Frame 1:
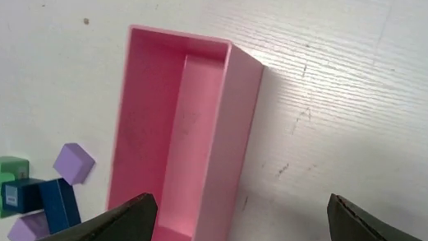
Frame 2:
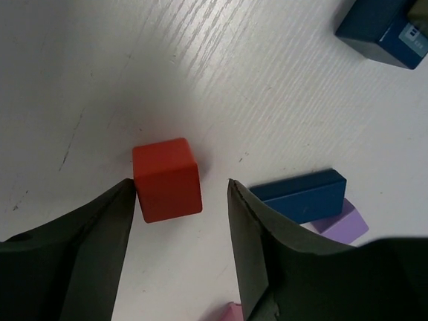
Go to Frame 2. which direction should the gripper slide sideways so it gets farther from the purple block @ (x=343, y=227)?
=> Left
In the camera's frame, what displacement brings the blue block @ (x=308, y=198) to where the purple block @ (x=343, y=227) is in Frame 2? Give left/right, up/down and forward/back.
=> 3.3 cm to the right, 2.4 cm down, 2.1 cm forward
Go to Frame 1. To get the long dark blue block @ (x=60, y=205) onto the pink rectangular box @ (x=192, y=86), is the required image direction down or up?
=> Up
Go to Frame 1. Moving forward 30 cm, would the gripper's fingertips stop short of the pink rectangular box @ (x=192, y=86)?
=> No
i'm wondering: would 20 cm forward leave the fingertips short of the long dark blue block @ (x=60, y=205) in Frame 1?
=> No
